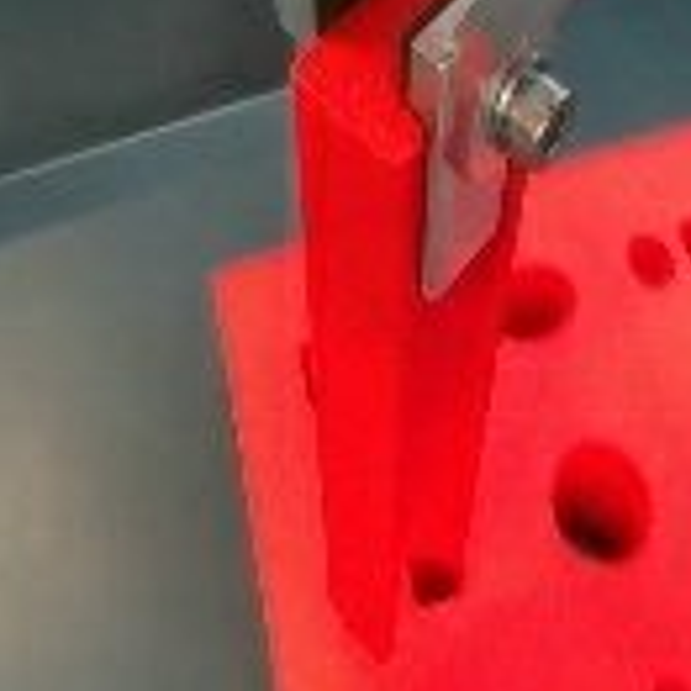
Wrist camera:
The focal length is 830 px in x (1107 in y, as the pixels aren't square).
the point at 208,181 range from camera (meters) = 0.428
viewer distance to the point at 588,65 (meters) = 0.451
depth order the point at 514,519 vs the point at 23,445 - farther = point at 23,445
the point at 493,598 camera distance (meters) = 0.277
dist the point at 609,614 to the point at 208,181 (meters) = 0.258
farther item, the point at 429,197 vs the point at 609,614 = point at 609,614
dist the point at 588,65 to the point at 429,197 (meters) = 0.356
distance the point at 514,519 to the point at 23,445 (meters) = 0.217
